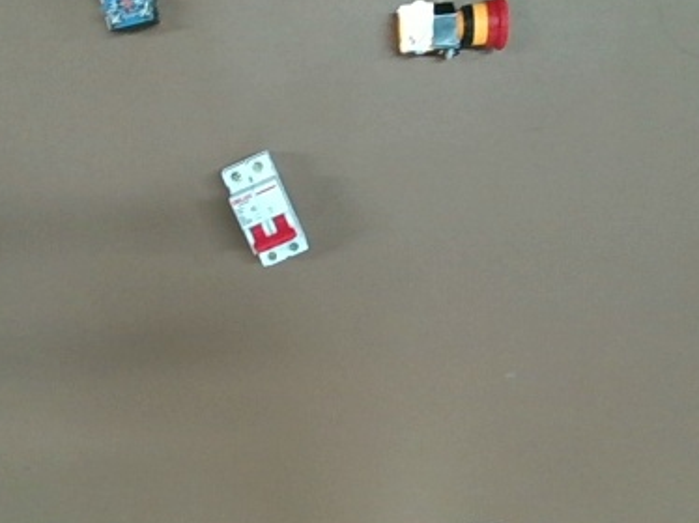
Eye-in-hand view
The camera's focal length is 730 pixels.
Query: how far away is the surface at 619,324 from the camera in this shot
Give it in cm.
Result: 61.0 cm.
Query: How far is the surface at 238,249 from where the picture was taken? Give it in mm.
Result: 572 mm.
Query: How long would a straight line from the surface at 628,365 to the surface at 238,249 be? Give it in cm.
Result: 34.0 cm.
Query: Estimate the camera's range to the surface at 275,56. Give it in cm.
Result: 54.1 cm.
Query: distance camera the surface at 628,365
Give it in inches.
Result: 24.4 in.
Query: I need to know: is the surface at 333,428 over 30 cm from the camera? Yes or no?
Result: Yes.
